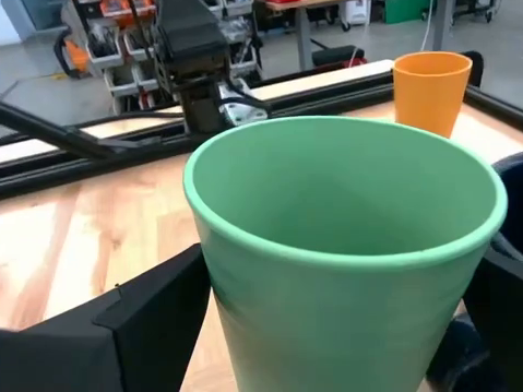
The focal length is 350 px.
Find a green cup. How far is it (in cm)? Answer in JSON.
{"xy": [349, 208], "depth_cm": 13.0}
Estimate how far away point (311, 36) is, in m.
4.17
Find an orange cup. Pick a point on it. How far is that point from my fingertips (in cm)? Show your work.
Where the fingertips would meet: at (333, 257), depth ≈ 10.9 cm
Orange cup: at (423, 93), depth ≈ 35.6 cm
Forward = object depth - fingertip depth = 35.6 - 10.9 = 24.7 cm
Right of the fingertips ≈ 11.5 cm
Down from the fingertips ≈ -12.4 cm
Straight-line distance = sqrt(forward^2 + right^2 + down^2) = sqrt(24.7^2 + 11.5^2 + (-12.4)^2) = 29.9 cm
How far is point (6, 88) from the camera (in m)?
3.38
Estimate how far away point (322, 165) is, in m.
0.12
